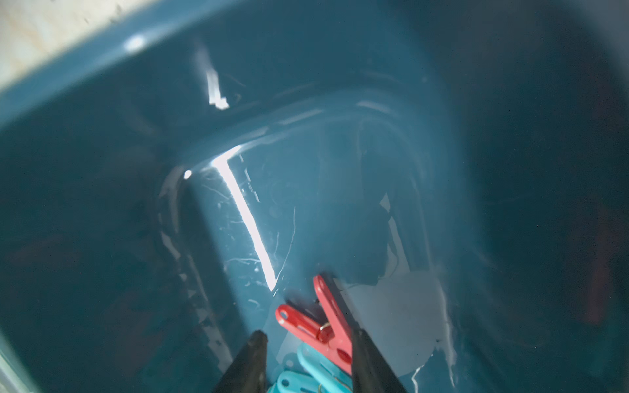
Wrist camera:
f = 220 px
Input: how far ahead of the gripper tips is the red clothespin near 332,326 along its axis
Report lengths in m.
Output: 0.014m
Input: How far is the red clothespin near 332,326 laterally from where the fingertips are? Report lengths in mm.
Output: right by 11mm
